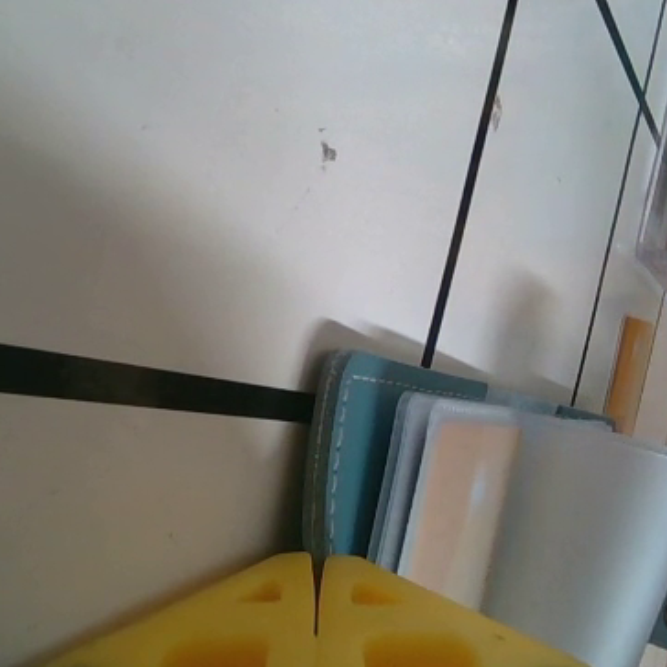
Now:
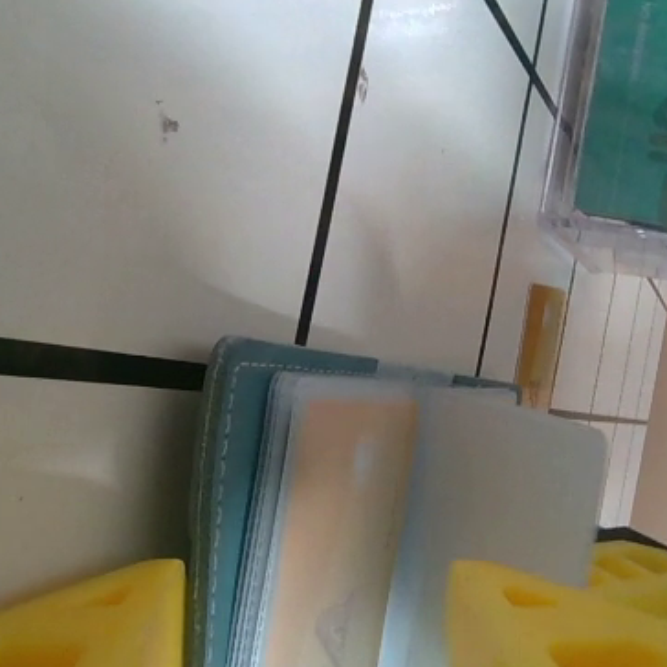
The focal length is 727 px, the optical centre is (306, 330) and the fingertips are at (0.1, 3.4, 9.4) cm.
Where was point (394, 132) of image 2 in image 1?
[520, 161]
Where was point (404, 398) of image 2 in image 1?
[511, 425]
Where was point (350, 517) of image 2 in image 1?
[464, 541]
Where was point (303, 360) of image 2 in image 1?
[419, 379]
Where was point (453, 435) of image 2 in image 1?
[552, 463]
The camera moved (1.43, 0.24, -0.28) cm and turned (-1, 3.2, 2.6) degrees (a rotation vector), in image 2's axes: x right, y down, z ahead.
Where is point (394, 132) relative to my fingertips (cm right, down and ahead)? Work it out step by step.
In image 1: (520, 161)
Lens distortion: small
Corrected for the turn = (520, 161) rotated by (1, -3.2, -2.6) degrees = (469, 142)
Disparity in x = 469 - 394 = 75 px
Pixels from centre = 469 - 306 = 163 px
Depth = (focal length × move right - pixels from centre × move ahead) / disparity = (727 × 1.43 - 163 × (-0.28)) / 75 = (1039.61 - (-45.64)) / 75 = 1085.25 / 75 = 14.5 cm
Right of the camera = (x - centre x) × depth / focal length = (394 - 306) × 14.5 / 727 = 1.8 cm
Down from the camera = (y - centre y) × depth / focal length = (132 - 330) × 14.5 / 727 = -3.9 cm
From the fingertips = (right, down, depth) - fingertips = (1.8, -3.9, 14.5) - (0.1, 3.4, 9.4) = (1.7, -7.3, 5.1) cm
Would the fingertips close on that exact spot? no
